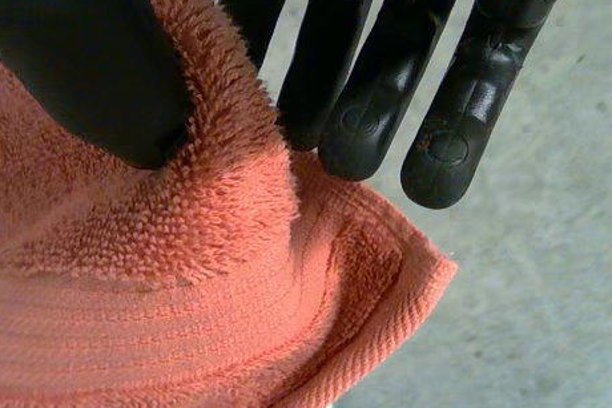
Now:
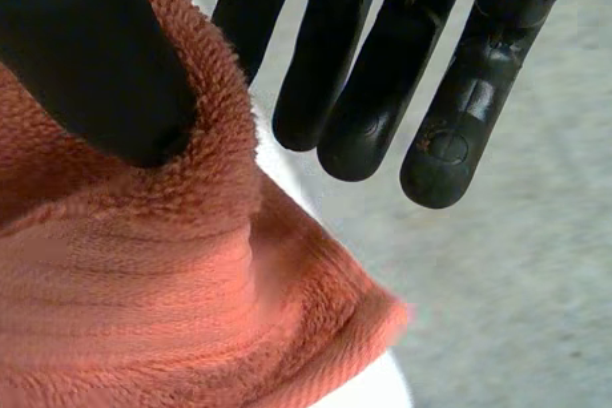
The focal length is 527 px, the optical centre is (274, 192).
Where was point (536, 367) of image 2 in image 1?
[444, 363]
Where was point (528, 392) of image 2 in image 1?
[435, 384]
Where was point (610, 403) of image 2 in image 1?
[501, 396]
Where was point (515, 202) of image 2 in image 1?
[437, 217]
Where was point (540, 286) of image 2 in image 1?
[452, 292]
